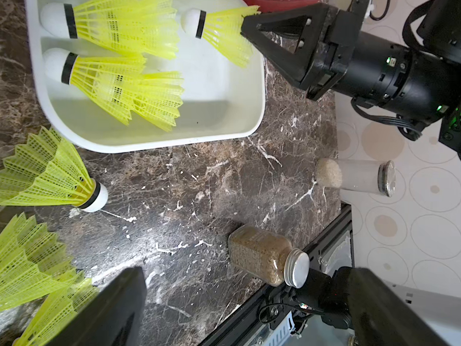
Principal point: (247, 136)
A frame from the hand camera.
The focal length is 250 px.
<question>What translation, in centimetres, carries the fingertip point onto the spice jar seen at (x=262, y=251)? Express it along the camera axes: x right, y down, z forward.</question>
<answer>[2.3, 9.1, 23.5]</answer>
<question>Describe the shuttlecock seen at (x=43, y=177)'s position with the gripper's fingertips as the reference point: three values x, y, z in centimetres, camera axes x right, y down, z forward.</question>
<answer>[-14.3, -2.5, 7.8]</answer>
